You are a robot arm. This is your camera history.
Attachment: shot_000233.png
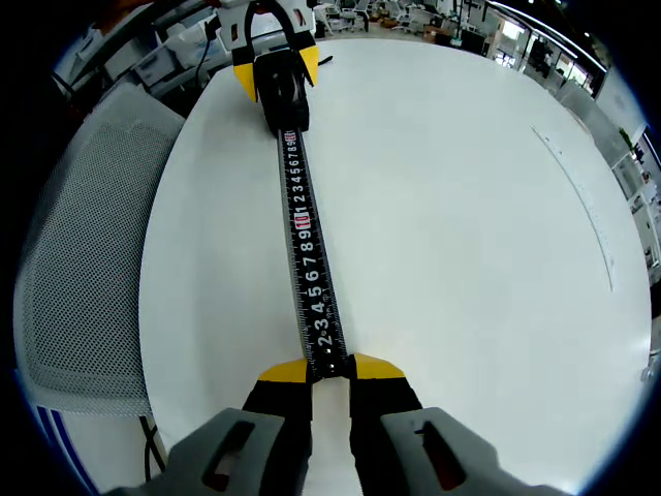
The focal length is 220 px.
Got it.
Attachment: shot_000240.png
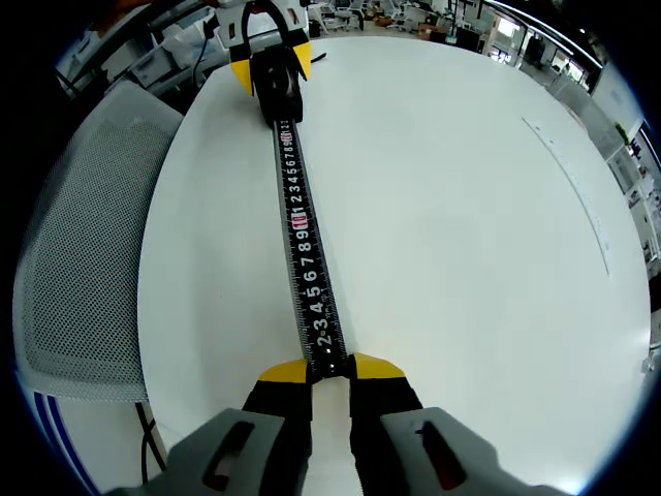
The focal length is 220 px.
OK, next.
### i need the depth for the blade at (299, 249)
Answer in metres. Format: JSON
{"answer_m": 0.139}

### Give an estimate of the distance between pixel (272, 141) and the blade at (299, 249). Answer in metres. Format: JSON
{"answer_m": 0.135}

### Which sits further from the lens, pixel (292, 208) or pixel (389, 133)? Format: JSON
{"answer": "pixel (389, 133)"}

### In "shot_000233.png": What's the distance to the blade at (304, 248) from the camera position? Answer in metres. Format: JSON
{"answer_m": 0.140}

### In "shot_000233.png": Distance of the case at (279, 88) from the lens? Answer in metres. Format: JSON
{"answer_m": 0.152}

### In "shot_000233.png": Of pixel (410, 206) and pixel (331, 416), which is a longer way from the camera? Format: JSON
{"answer": "pixel (410, 206)"}

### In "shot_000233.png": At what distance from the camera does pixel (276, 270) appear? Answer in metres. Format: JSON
{"answer_m": 0.151}

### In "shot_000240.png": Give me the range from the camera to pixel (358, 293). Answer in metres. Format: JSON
{"answer_m": 0.141}

